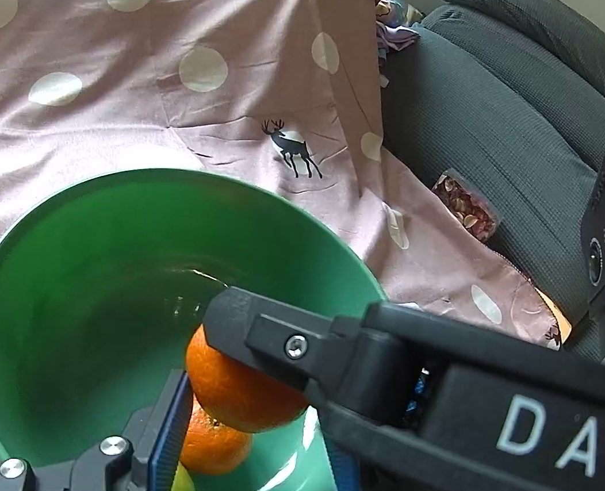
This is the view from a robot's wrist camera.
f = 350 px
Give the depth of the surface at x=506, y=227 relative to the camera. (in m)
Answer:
0.53
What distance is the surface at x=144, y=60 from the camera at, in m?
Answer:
0.39
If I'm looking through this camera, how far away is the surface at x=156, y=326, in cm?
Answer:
20
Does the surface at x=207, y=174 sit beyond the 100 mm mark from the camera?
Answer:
Yes
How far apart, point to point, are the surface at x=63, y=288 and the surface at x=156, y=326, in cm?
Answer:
6
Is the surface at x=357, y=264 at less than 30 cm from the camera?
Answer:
Yes
